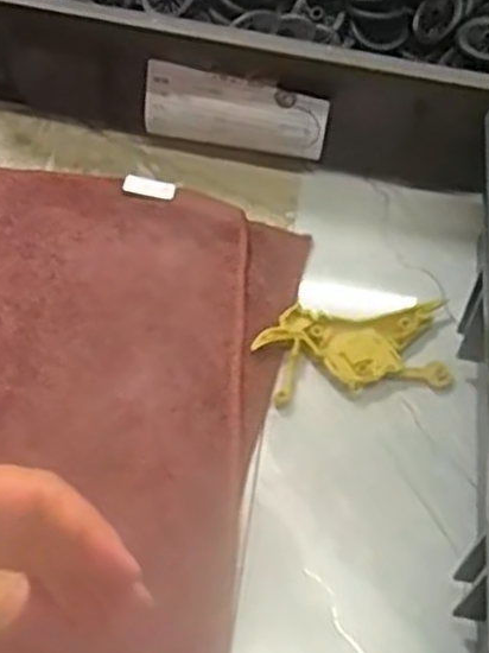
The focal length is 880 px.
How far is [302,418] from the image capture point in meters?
0.448

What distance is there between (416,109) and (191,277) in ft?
0.522

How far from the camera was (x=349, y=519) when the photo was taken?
1.395 feet

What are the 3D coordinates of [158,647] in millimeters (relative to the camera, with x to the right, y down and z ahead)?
(-36, 134, 389)

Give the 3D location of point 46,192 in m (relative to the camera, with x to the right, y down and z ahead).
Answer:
(-0.114, -0.077, 0.502)

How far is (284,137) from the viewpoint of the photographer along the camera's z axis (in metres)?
0.499

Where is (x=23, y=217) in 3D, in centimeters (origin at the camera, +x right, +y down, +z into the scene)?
(-12.5, -6.2, 49.2)

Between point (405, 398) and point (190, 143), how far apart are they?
0.208 metres

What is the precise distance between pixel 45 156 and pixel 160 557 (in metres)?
0.252

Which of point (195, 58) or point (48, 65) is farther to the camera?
point (48, 65)

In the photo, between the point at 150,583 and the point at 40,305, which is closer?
the point at 150,583

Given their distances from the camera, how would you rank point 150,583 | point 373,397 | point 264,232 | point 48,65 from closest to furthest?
1. point 150,583
2. point 373,397
3. point 264,232
4. point 48,65

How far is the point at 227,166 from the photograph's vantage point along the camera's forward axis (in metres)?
0.538

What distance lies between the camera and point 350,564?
412 millimetres

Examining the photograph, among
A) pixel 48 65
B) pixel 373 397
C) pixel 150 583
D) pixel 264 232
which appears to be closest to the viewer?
pixel 150 583

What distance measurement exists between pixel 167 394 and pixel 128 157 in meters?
0.165

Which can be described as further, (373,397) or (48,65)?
(48,65)

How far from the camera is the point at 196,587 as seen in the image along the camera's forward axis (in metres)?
0.402

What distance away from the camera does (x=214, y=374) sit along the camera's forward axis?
17.67 inches

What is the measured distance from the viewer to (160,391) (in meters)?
0.443

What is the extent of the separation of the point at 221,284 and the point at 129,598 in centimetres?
16.4

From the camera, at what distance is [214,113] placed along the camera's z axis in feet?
1.630

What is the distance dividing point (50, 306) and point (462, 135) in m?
0.250
